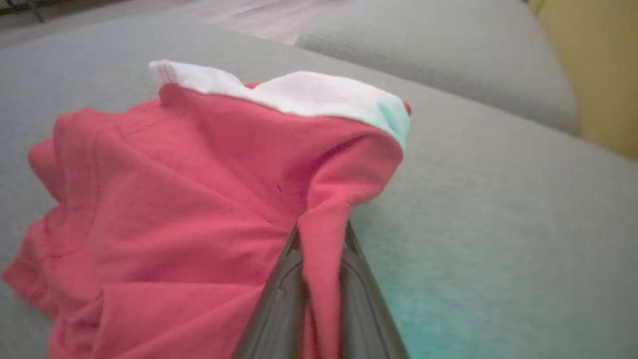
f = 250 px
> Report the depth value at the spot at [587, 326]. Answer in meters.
0.116 meters.
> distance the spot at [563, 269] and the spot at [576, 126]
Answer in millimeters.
451 millimeters.
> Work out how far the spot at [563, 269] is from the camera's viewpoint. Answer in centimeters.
13.6 centimeters.
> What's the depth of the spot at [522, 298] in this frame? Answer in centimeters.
12.2 centimeters.
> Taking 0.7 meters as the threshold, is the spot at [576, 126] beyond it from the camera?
No.
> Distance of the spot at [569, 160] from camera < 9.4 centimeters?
No.
